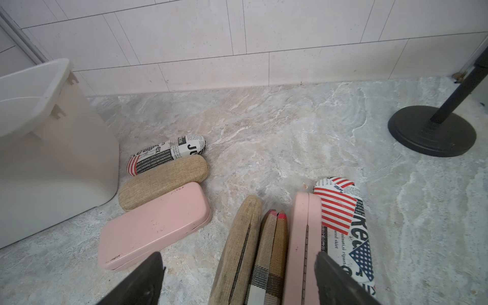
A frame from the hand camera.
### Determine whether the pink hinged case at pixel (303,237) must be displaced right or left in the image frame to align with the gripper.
left

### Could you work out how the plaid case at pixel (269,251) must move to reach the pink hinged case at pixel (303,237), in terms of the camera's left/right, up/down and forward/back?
right by 35 millimetres, up by 17 millimetres, back by 8 millimetres

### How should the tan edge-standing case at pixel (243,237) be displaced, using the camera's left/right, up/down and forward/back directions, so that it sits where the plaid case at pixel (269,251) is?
right by 28 millimetres, down by 9 millimetres, back by 13 millimetres

